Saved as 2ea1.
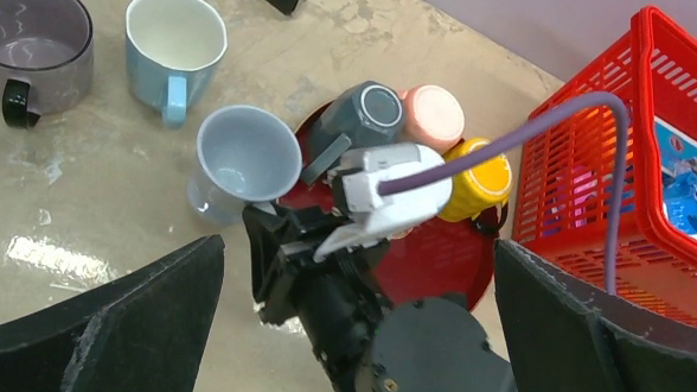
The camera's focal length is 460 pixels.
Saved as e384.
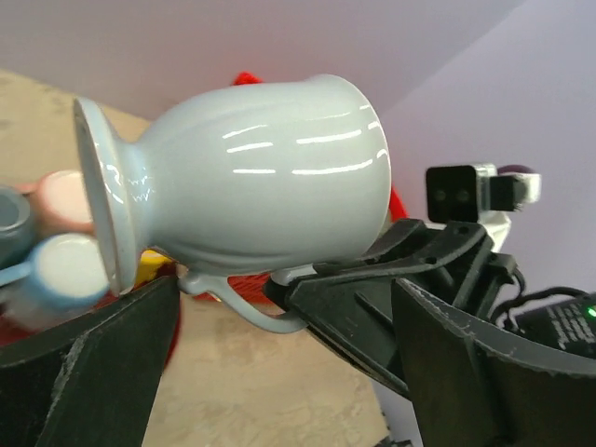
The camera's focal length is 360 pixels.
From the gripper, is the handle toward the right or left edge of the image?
left
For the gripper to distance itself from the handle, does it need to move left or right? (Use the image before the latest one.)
right
